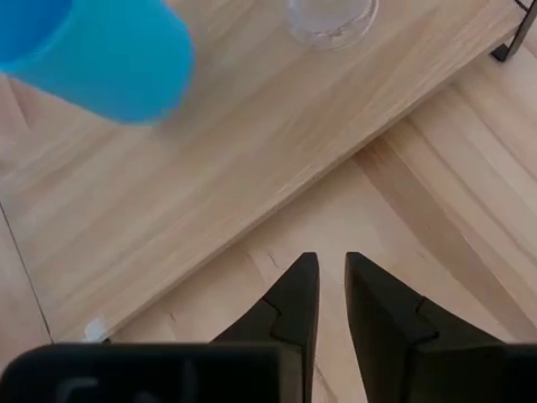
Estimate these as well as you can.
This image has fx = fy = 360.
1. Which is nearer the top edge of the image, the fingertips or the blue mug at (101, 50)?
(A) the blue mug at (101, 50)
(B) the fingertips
(A)
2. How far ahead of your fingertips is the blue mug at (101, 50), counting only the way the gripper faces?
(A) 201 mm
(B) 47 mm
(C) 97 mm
(C)
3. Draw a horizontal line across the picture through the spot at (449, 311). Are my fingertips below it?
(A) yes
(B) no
(B)
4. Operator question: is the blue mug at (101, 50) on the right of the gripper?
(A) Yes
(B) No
(B)
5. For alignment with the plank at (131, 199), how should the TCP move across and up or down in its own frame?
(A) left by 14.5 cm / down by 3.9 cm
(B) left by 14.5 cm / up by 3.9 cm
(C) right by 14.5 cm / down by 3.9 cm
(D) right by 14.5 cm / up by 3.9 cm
(A)
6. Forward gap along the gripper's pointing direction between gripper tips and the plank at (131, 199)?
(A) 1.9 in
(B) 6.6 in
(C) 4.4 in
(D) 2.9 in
(B)
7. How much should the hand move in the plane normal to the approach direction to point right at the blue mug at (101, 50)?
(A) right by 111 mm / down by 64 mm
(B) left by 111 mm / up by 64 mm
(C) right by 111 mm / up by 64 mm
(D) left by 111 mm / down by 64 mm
(B)
